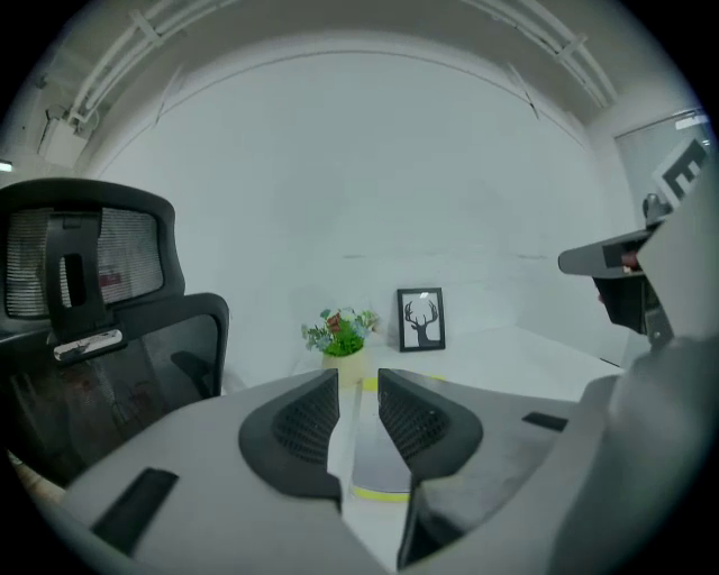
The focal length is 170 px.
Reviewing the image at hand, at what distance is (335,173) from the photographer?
20.18 inches

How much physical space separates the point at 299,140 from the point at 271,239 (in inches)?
15.26

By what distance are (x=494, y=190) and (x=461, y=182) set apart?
17.4cm

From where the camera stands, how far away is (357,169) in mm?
513

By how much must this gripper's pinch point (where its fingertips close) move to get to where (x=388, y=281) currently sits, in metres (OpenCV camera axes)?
(0.093, -0.073, 0.447)

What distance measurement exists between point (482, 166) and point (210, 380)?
3.771 ft

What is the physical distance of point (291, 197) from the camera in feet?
1.70

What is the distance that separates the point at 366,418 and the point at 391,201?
59.9 centimetres

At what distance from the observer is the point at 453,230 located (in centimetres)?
54.6

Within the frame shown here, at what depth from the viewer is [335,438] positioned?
9.02 inches

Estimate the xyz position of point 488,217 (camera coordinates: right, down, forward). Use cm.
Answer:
(51.3, -27.6, 54.4)

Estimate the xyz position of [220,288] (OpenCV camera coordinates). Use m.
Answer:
(-0.519, 0.003, 0.543)

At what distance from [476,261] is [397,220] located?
1.121ft

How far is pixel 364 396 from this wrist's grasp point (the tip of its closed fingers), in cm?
26.9

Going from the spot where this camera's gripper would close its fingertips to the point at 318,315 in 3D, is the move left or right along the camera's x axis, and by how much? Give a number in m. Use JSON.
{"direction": "left", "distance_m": 0.140}

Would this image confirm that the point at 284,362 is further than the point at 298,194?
Yes

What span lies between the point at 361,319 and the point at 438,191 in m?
0.52

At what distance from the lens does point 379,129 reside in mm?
495

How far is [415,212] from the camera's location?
1.758 feet

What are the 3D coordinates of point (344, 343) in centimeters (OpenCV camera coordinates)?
(-3.0, 12.8, 37.6)

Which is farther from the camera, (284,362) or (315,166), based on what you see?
(284,362)

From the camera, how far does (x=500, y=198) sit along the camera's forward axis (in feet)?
1.76

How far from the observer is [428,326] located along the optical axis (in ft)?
1.73

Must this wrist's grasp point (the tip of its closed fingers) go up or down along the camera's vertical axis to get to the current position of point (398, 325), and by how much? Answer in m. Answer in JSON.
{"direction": "down", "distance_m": 0.077}
